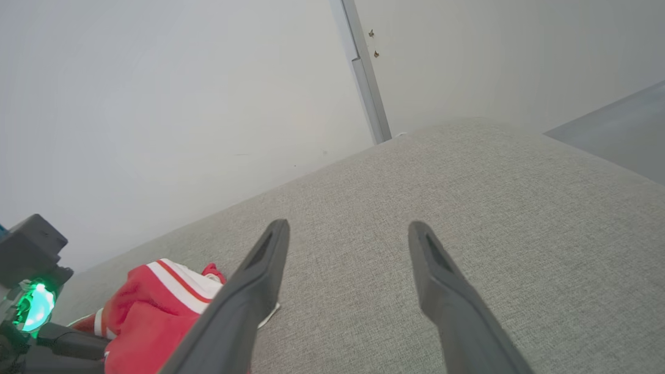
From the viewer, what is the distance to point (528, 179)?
0.267 m

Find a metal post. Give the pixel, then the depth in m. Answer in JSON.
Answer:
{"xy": [357, 61], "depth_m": 0.571}

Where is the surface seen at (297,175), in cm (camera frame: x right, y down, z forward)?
(-6.8, -2.3, 60.5)

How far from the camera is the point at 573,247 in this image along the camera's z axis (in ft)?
0.661

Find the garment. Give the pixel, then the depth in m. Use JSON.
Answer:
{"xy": [144, 318], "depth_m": 0.207}

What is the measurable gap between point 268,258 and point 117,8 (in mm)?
539

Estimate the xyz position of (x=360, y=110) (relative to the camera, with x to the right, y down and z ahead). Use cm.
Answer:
(5.5, -14.7, 58.4)

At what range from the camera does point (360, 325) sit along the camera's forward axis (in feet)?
0.674

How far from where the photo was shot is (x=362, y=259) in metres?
0.251

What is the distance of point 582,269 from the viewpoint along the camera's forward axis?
0.187 metres

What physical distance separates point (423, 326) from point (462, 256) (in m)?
0.063

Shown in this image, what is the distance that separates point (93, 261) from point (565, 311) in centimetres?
72.0

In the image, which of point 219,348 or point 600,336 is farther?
point 600,336

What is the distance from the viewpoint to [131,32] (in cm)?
45.3

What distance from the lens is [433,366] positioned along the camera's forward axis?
0.170 m

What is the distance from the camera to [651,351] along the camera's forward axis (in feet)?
0.470

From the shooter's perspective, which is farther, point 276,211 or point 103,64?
point 103,64

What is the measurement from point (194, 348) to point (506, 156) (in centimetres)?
32.7

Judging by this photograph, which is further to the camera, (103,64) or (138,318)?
(103,64)
